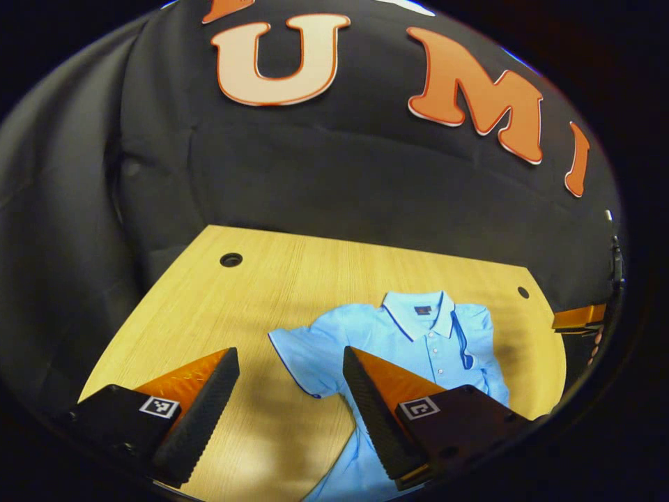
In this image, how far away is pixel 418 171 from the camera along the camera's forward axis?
0.431 meters

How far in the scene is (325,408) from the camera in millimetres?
231

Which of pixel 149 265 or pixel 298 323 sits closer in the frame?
pixel 298 323

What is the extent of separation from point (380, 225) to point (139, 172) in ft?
2.137

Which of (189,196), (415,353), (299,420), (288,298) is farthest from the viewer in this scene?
(189,196)

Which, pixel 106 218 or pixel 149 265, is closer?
pixel 106 218

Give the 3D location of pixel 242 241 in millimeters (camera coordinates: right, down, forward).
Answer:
(-224, -27, 513)

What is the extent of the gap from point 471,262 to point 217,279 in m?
0.684

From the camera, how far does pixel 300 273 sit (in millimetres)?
451

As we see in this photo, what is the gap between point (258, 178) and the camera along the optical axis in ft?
1.535

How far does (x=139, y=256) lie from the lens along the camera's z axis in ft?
1.537

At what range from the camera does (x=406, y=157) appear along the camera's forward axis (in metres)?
0.412

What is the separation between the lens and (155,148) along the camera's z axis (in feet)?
1.170

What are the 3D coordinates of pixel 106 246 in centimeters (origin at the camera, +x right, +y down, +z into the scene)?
(-56.6, -2.0, 33.8)

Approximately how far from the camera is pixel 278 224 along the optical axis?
0.563 m

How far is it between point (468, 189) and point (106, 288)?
974mm

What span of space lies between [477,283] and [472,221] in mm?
183

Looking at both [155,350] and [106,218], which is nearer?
[155,350]

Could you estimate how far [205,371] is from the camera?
9.4cm

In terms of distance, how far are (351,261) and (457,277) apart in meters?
0.292

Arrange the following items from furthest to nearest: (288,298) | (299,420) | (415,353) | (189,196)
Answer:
(189,196), (288,298), (415,353), (299,420)

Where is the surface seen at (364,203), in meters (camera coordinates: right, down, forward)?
(0.071, -0.123, 0.505)

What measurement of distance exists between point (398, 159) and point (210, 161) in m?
0.425
